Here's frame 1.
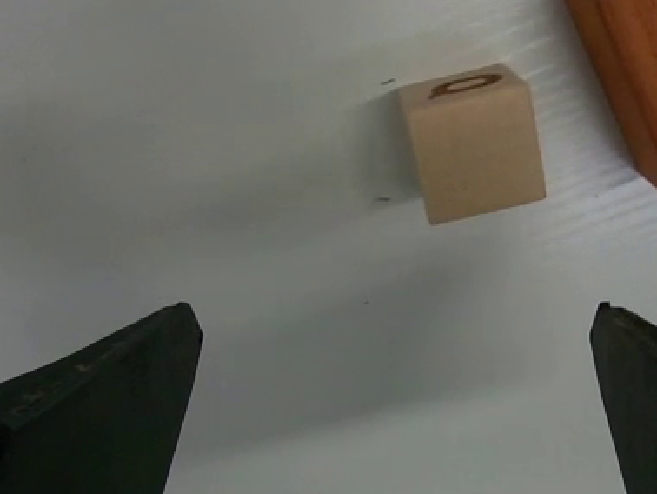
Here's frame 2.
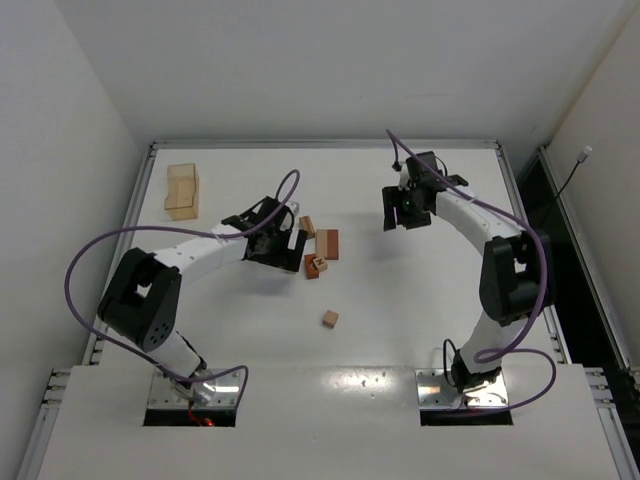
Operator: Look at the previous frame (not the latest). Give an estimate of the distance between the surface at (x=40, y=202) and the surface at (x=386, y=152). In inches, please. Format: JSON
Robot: {"value_in": 3.8}
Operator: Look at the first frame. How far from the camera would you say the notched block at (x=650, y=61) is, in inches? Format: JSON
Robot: {"value_in": 5.8}
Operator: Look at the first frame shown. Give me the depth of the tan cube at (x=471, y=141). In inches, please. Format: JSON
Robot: {"value_in": 6.2}
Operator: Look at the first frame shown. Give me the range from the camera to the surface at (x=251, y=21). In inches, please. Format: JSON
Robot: {"value_in": 7.0}
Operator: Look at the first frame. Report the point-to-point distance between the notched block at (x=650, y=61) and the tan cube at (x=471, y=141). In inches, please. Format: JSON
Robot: {"value_in": 1.8}
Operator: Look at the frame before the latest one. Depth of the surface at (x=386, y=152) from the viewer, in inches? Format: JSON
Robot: {"value_in": 7.4}
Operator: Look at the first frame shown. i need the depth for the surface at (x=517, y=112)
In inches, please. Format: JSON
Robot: {"value_in": 6.1}
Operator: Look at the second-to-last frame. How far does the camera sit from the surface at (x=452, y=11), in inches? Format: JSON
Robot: {"value_in": 6.8}
